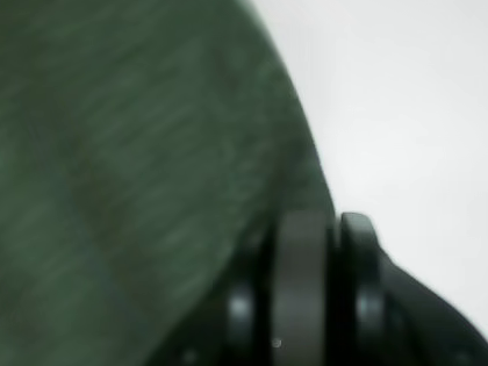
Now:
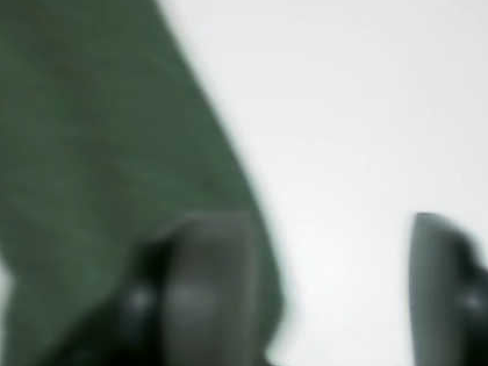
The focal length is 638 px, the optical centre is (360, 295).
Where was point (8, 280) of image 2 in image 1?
out of view
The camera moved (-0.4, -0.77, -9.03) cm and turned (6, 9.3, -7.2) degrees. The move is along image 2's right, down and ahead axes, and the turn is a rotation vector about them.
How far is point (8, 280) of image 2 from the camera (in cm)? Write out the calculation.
Same point in image 1: out of view, so can't triangulate
Estimated depth ≈ 21.2 cm
